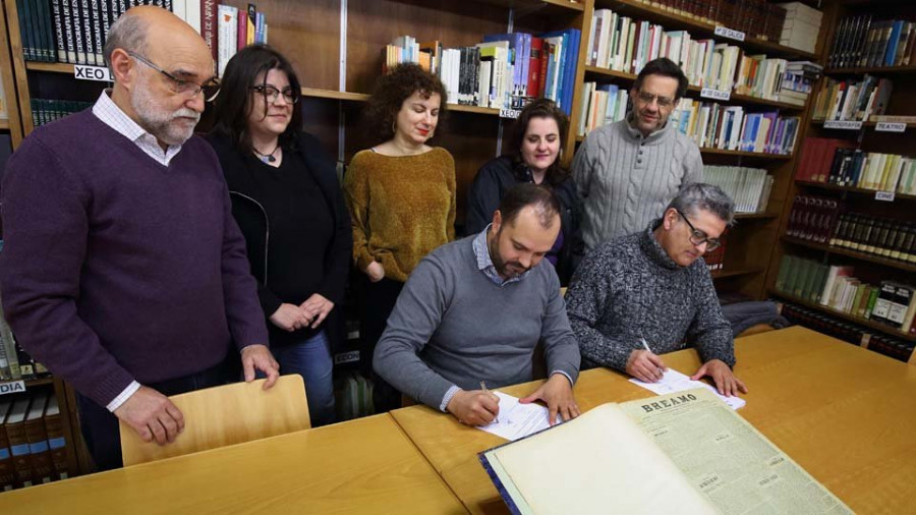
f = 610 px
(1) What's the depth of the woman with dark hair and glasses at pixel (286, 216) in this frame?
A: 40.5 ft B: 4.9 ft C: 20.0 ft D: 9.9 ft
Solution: B: 4.9 ft
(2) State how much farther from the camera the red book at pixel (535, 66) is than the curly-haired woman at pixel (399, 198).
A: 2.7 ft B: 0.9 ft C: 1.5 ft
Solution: C: 1.5 ft
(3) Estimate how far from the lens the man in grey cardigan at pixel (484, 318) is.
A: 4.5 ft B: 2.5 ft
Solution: A: 4.5 ft
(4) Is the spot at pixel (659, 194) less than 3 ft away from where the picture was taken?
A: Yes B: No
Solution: B: No
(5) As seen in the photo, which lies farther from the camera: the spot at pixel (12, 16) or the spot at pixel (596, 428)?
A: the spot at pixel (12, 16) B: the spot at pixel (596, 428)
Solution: A: the spot at pixel (12, 16)
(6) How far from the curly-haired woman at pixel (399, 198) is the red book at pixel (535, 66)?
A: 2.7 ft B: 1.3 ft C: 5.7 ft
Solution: A: 2.7 ft
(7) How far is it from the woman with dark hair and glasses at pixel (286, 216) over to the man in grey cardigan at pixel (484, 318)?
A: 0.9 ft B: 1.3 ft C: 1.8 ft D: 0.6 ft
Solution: C: 1.8 ft
